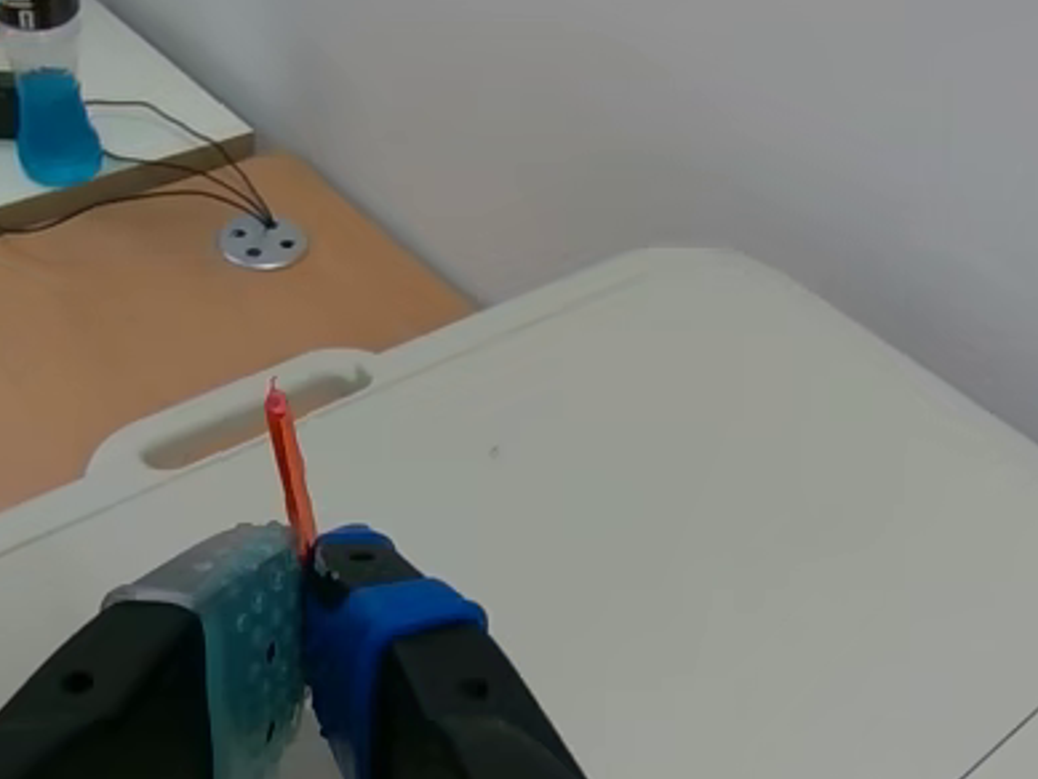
So to get the blue solution to the handle, are we moving it closer to the camera or farther from the camera?
closer
On screen, must the blue solution move down or up to reach the handle?
down
is the blue solution more than 100 millimeters across
nope
